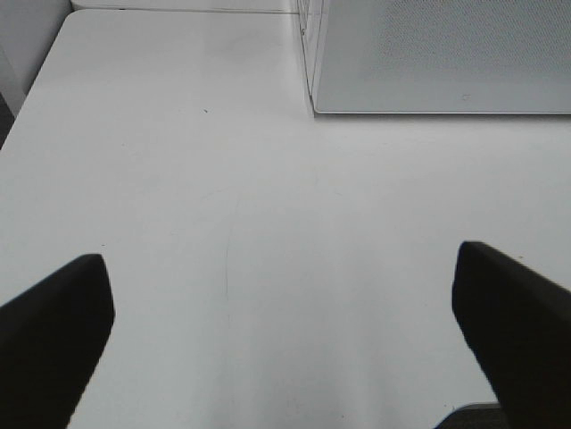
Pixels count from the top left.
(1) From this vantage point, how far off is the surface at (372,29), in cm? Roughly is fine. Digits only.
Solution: 46
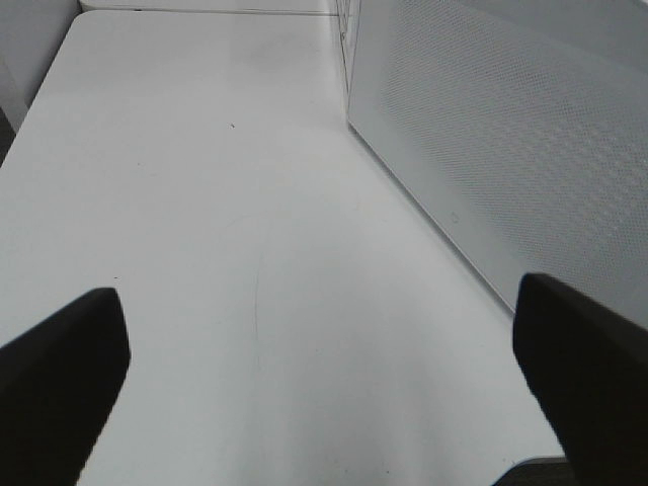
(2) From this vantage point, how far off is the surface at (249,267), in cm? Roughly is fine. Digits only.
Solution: 43
